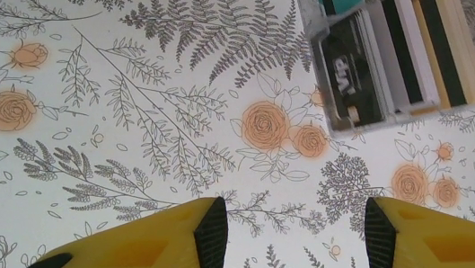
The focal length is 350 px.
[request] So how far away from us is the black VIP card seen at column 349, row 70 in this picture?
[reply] 28.4 cm from the camera.
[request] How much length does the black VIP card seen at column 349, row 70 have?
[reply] I'd guess 8.7 cm.
